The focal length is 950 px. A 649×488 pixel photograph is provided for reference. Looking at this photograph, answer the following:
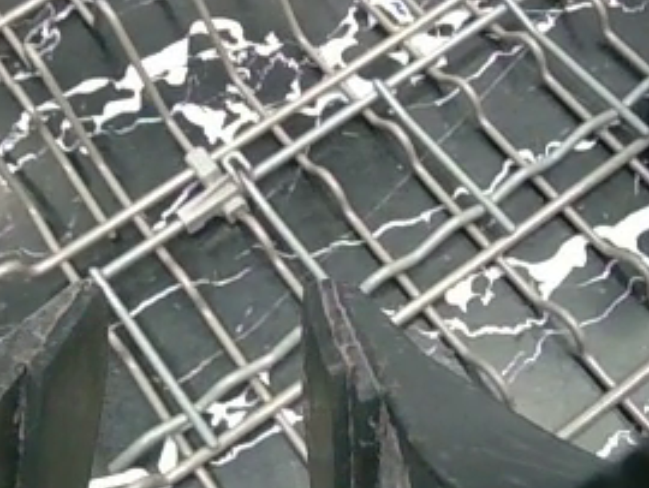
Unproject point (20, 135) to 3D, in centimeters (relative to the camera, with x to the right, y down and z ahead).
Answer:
(-11.3, -4.0, 34.2)

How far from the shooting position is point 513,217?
318mm

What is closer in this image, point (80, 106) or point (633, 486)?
point (633, 486)

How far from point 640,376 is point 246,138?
0.148 metres

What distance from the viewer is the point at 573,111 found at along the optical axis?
0.333 metres

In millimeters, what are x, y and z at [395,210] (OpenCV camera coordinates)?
(23, -12, 322)

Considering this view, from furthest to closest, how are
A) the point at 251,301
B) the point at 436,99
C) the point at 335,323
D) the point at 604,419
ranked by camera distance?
the point at 436,99
the point at 251,301
the point at 604,419
the point at 335,323

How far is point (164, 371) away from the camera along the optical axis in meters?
0.296

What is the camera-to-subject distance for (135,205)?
0.320 m

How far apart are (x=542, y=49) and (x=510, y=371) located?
0.114 meters

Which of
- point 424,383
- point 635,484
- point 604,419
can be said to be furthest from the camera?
point 604,419

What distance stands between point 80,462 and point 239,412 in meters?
0.160

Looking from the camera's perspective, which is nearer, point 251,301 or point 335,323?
point 335,323

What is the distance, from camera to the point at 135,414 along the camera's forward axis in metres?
0.300

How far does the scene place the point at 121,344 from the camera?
11.85 inches

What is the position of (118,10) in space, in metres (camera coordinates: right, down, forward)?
(-0.081, -0.091, 0.362)

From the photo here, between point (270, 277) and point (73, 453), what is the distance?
7.19 inches

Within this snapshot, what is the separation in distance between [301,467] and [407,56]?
0.151 m

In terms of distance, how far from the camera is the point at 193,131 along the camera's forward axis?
33.9 centimetres

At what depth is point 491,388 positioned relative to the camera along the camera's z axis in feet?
0.976

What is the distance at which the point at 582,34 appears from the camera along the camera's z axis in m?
0.345

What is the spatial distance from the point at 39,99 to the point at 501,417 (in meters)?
0.294

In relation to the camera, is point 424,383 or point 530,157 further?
point 530,157
